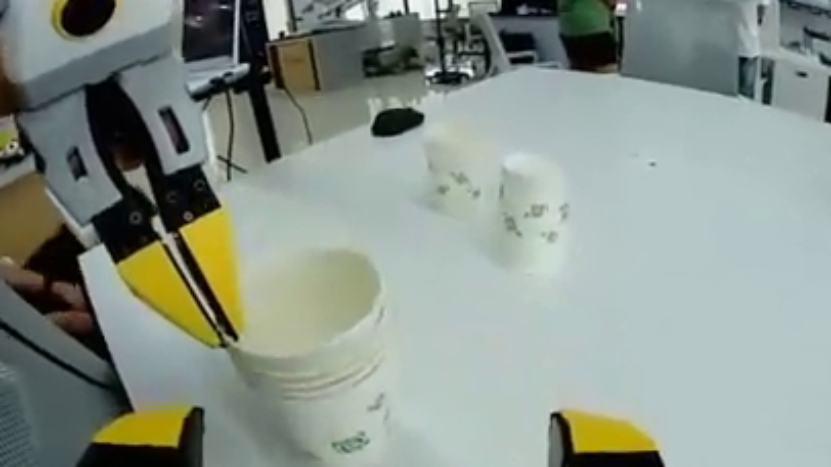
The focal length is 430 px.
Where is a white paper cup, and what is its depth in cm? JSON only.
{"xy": [531, 183], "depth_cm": 31.6}
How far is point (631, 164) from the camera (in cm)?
49.7
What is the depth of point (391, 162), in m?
0.607
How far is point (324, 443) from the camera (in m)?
0.182
